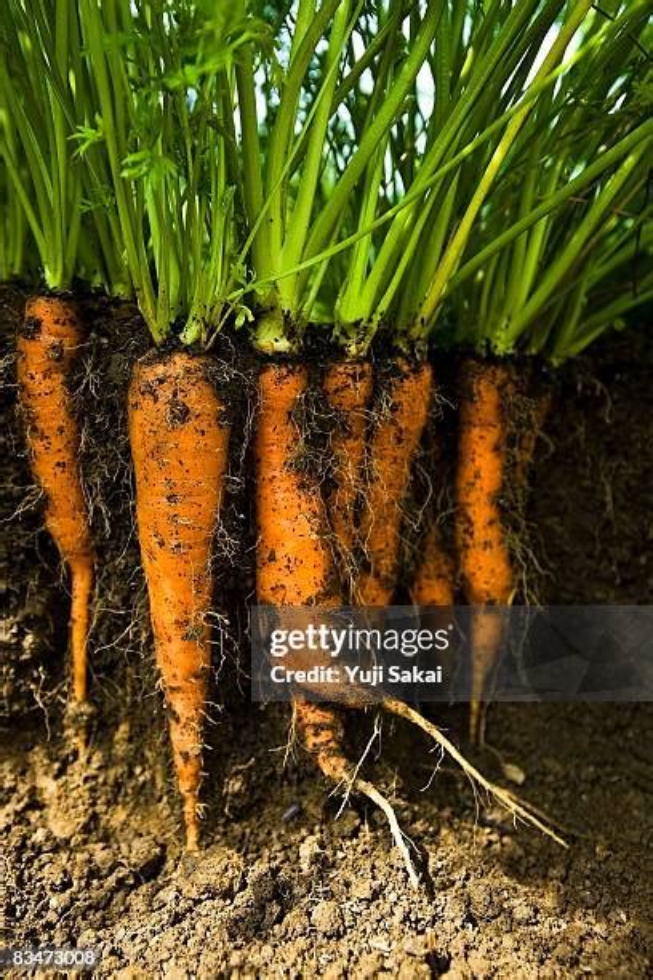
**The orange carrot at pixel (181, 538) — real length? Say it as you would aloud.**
eighteen centimetres

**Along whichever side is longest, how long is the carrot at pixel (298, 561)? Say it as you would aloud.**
twenty centimetres

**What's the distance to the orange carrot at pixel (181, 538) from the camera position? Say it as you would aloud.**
fifty centimetres

